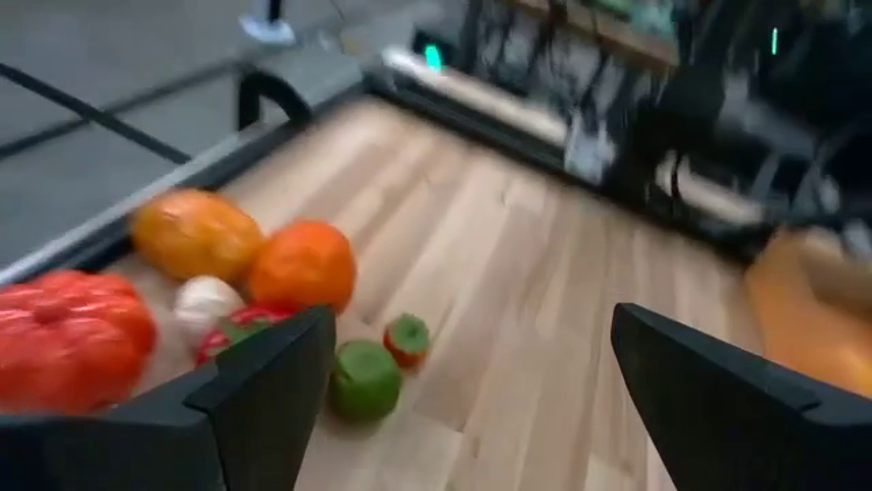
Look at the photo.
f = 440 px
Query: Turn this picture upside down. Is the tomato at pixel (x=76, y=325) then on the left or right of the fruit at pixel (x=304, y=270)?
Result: right
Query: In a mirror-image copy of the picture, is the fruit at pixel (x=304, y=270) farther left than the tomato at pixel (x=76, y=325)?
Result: yes
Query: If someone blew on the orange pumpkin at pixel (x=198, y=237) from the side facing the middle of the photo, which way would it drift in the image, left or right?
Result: left
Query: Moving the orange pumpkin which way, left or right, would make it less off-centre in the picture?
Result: right
